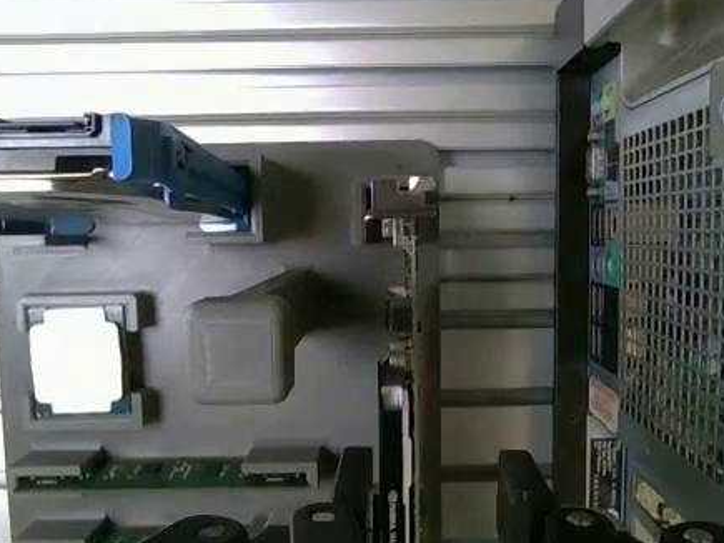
Let me know the depth of the surface at (694, 244). I need it in centimeters. Answer in JSON. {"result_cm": 19.8}
Let me know the depth of the surface at (693, 127). I need it in centimeters. Answer in JSON. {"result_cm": 19.6}
Let me know the depth of the surface at (639, 352). I need it in centimeters. Answer in JSON. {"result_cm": 24.5}
